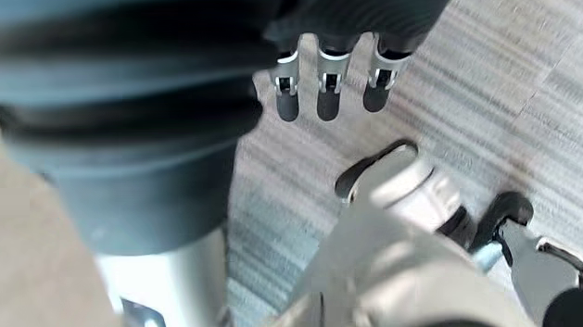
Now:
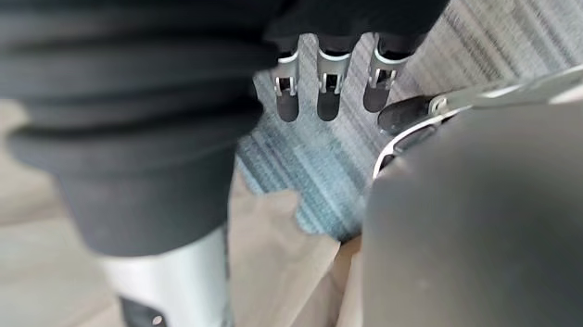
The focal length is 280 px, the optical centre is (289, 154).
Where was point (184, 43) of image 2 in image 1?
on the gripper
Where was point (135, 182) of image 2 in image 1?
on the gripper
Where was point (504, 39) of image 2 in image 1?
[410, 90]
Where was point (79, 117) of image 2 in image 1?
moved
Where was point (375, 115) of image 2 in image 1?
[333, 186]
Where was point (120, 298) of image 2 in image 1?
on the gripper
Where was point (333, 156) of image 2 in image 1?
[310, 235]
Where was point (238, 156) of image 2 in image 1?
hidden
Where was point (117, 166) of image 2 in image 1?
on the gripper
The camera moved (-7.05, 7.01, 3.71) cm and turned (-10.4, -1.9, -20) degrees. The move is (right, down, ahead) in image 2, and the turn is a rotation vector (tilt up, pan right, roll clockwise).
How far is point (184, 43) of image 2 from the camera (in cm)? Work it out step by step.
Same point in image 1: it moves with the camera, so can't triangulate
Depth ≈ 4.8 cm
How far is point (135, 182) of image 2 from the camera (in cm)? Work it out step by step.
Same point in image 1: it moves with the camera, so can't triangulate
Depth ≈ 5.7 cm
